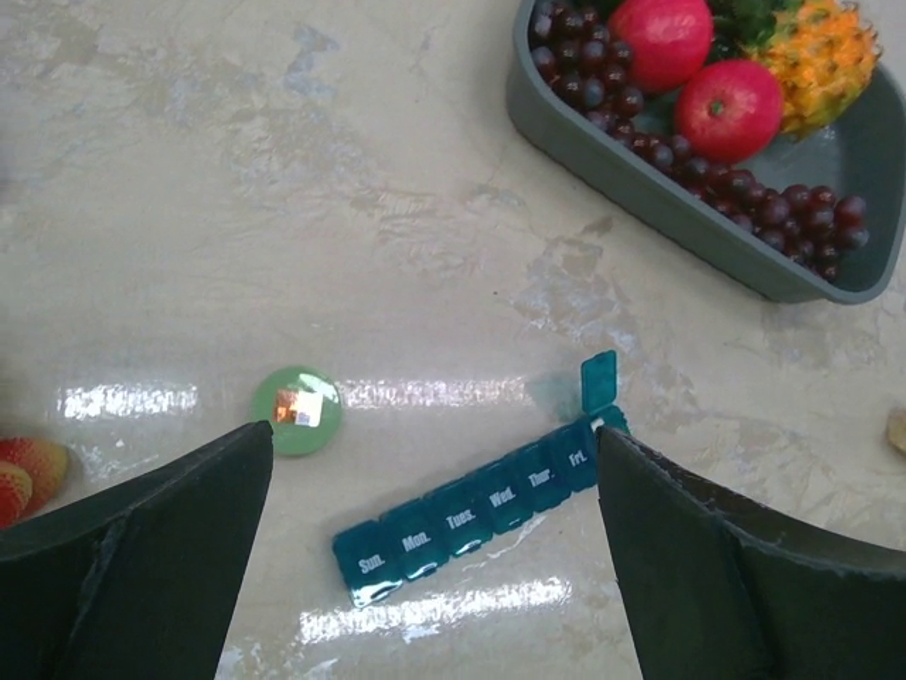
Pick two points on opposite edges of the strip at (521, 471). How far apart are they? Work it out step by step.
True size ≈ 19.8 cm
Opposite edges: (349, 591), (615, 406)
Size in the image = √((615 − 349)² + (591 − 406)²) = 324 px
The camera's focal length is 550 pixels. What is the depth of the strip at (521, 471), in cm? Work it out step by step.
Distance = focal length × true size / size in the image = 550 × 19.8 / 324 = 33.6 cm
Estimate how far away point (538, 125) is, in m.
0.385
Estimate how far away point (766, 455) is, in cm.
42.5
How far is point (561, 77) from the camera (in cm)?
38.0
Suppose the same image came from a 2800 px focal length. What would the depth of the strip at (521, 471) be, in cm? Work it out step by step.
Distance = focal length × true size / size in the image = 2800 × 19.8 / 324 = 171.1 cm
